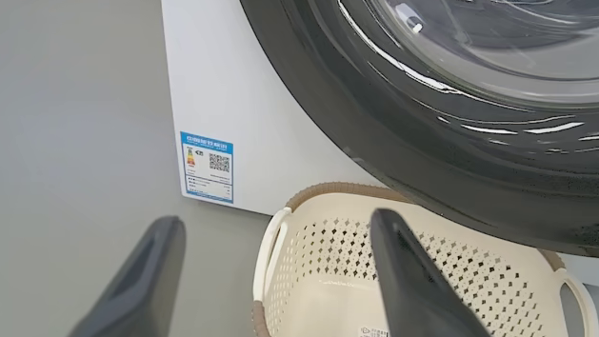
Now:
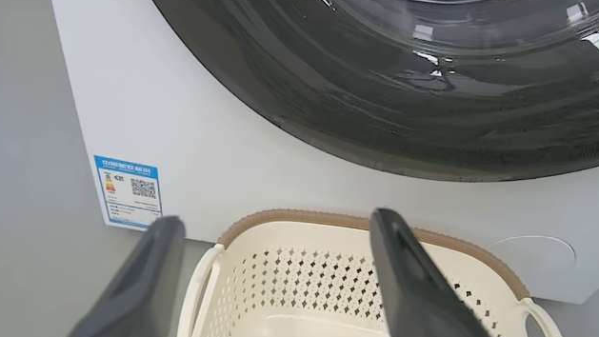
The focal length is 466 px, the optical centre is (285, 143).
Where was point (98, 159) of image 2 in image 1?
[183, 135]
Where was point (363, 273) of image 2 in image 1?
hidden
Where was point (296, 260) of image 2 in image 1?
[351, 231]
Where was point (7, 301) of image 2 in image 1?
[99, 255]
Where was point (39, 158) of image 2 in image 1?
[122, 139]
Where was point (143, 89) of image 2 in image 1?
[226, 74]
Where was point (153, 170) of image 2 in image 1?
[229, 146]
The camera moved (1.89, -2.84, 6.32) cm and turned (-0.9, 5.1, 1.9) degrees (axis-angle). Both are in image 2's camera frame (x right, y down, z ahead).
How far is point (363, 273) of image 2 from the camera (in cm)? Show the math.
Same point in image 1: hidden, so can't triangulate
Depth ≈ 47.5 cm
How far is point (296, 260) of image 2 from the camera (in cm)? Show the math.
Same point in image 1: (351, 231)
Lens distortion: small
Corrected for the turn = (351, 231) rotated by (0.9, -5.1, -1.9) degrees = (312, 221)
Disparity in y = 221 - 260 = -39 px
Pixels from centre = 221 - 143 = 78 px
Depth = (focal length · move down - pixels from centre · move ahead) / disparity = (466 · (-2.84) - 78 · 6.32) / (-39) = (-1323.44 - 492.96) / (-39) = -1816.4 / (-39) = 46.6 cm
